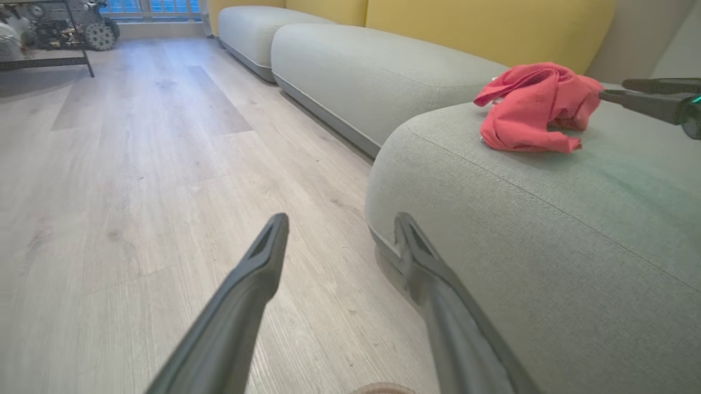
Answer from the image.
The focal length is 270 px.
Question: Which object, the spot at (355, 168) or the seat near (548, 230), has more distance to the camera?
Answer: spot at (355, 168)

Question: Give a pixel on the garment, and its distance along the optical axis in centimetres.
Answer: (534, 106), 34.8cm

